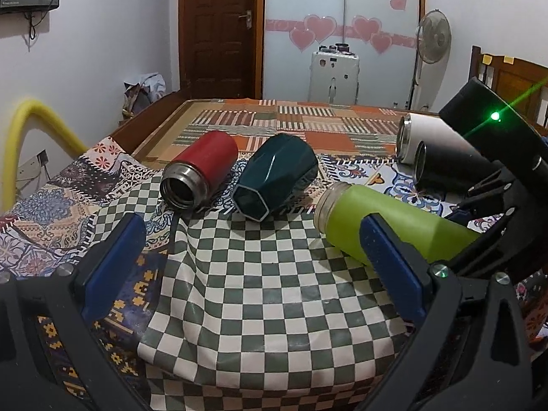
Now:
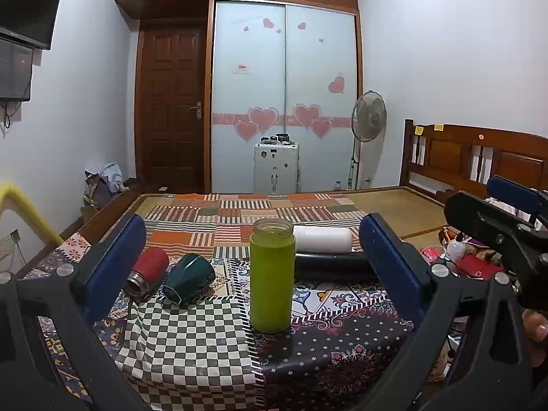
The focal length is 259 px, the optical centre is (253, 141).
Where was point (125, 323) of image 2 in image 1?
[163, 261]
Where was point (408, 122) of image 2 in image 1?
[475, 49]
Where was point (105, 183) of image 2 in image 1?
[147, 93]
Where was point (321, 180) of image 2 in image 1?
[379, 99]
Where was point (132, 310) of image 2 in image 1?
[178, 235]
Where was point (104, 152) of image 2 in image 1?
[144, 63]
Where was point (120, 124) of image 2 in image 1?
[162, 36]
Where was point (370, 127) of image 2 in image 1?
[435, 48]
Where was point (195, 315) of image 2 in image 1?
[290, 239]
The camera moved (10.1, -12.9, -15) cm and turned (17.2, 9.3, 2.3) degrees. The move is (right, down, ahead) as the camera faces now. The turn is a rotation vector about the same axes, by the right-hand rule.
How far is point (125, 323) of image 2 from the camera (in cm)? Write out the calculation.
In image 1: (163, 261)
Lens distortion: too large to triangulate
Depth by eye ≈ 28.2 cm
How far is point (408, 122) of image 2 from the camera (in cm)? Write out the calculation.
In image 1: (475, 49)
Lens distortion: too large to triangulate
Depth by eye ≈ 170.5 cm
